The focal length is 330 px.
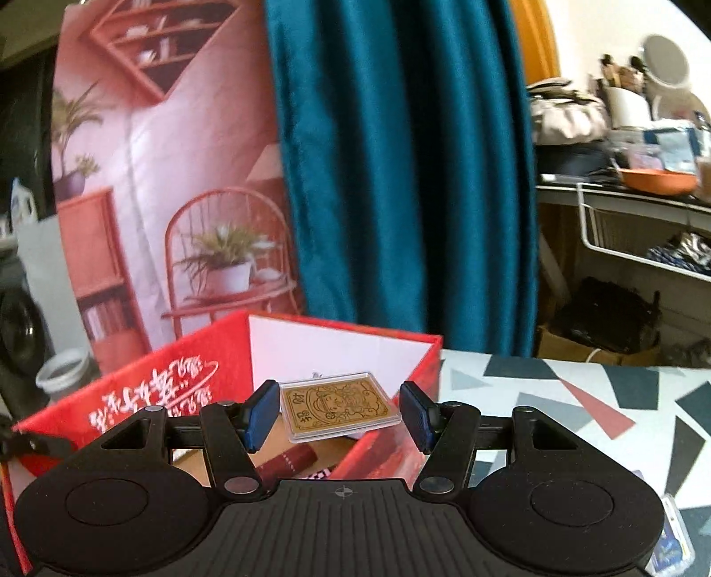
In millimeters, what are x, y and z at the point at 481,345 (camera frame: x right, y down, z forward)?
(248, 62, 546)

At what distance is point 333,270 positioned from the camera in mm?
581

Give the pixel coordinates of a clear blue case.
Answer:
[669,546]

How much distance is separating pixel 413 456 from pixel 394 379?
7.6 centimetres

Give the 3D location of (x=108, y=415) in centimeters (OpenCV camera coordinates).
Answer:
(-21.1, 9.6, 24.0)

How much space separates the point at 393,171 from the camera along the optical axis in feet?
1.50

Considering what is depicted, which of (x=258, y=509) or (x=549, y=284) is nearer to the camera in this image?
(x=258, y=509)

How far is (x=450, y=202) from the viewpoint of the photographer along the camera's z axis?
18.83 inches

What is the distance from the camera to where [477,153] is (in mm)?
435

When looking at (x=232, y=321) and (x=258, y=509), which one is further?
(x=232, y=321)

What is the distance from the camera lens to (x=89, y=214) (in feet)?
2.58

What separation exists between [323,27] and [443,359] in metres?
0.57

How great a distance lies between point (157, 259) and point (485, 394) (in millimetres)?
978

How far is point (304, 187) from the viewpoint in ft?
1.71

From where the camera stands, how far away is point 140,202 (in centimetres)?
86.2

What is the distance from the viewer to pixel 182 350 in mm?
312

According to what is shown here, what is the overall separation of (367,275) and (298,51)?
0.40 m

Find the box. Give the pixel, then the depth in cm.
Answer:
[178,382], 30.8 cm

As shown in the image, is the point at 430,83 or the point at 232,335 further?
the point at 430,83

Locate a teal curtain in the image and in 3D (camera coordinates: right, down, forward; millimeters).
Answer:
[400, 169], at (91, -211, 459)

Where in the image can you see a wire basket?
(645,231)
